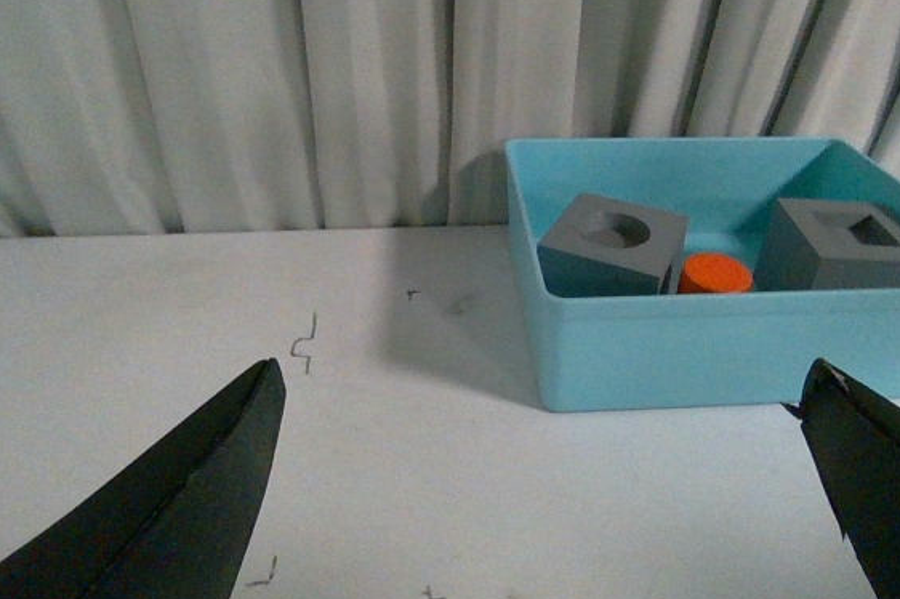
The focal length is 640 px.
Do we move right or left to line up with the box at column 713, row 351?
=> right
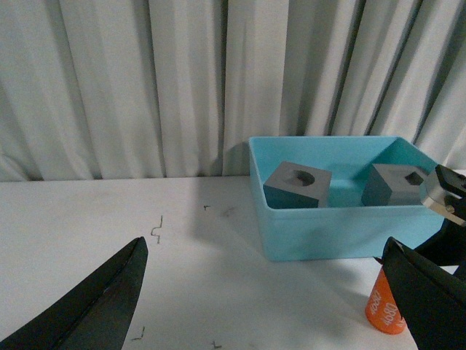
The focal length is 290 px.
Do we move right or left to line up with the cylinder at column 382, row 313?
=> right
